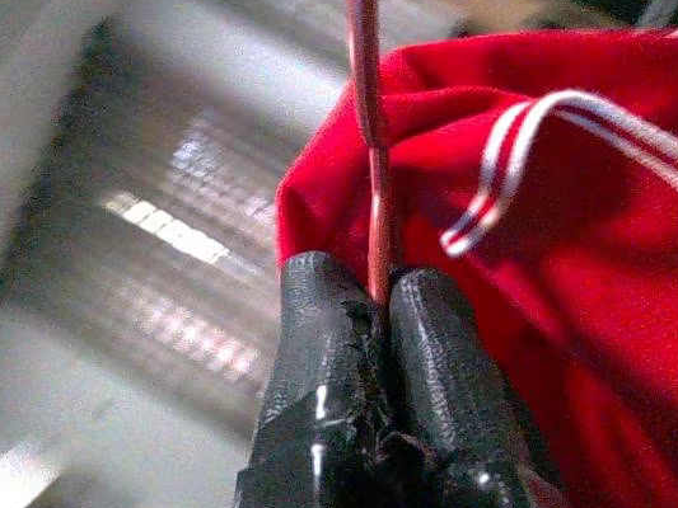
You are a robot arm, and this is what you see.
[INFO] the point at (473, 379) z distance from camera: 0.064m
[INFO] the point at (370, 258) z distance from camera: 0.094m
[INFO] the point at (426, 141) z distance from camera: 0.112m
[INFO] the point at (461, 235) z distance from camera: 0.118m
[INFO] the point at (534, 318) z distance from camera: 0.120m
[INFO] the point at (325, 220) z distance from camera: 0.116m
